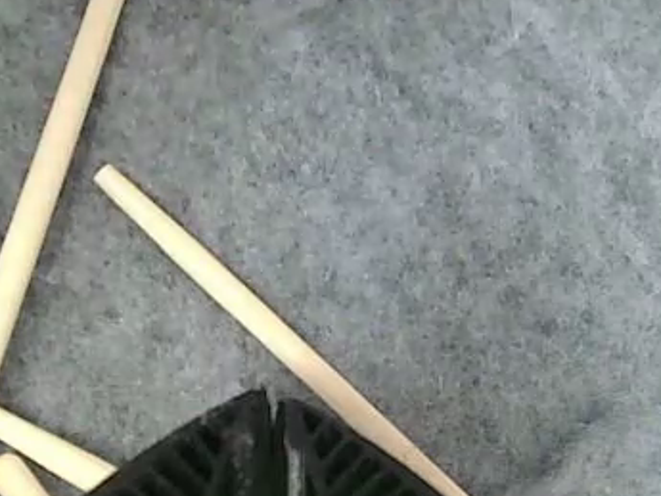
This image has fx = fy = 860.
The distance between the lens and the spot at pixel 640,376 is 19 cm.
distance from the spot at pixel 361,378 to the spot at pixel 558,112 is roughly 8 cm
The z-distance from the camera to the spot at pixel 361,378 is 17 cm.
